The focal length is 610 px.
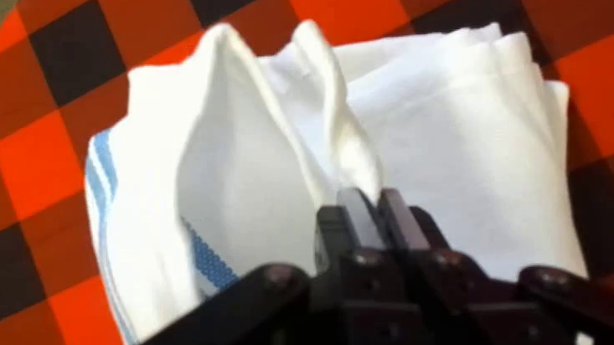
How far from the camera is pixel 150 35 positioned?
28.0cm

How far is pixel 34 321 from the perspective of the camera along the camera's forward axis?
0.288 m

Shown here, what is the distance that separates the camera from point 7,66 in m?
0.293

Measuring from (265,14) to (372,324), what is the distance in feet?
0.643

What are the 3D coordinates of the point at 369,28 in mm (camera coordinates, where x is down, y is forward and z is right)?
(-61, 262, 26)

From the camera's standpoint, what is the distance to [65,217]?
0.940 ft

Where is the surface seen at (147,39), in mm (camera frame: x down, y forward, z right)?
(-62, 281, -75)

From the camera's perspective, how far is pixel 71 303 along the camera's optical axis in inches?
11.22

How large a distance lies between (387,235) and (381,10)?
0.142 meters

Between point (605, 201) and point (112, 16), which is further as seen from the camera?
point (112, 16)

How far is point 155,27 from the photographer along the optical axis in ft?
0.919

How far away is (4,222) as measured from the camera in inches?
11.52

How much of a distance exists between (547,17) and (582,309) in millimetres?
164

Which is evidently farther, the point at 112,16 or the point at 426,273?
the point at 112,16

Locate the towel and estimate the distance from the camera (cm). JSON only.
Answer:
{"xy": [462, 152], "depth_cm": 23.1}

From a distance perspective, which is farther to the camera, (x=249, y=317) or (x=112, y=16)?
(x=112, y=16)

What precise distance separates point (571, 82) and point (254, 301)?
18.4cm

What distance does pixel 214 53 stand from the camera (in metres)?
0.184
